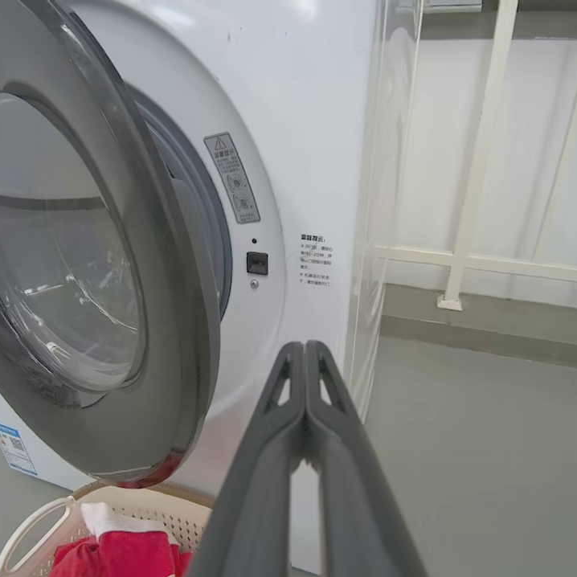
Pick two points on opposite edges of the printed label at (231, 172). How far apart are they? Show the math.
Real size ~ 8.3 cm
Edges: (216, 135), (252, 222)
Size in pixels = sqrt((252 - 216)**2 + (222 - 135)**2) = 94 px
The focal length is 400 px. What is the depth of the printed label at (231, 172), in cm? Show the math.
Distance = focal length * real size / size in pixels = 400 * 8.3 / 94 = 35.3 cm
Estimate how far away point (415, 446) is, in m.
0.761
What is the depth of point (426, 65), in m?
0.973
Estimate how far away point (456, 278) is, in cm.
108.9
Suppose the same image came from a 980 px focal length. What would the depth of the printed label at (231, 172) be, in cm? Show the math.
Distance = focal length * real size / size in pixels = 980 * 8.3 / 94 = 86.5 cm
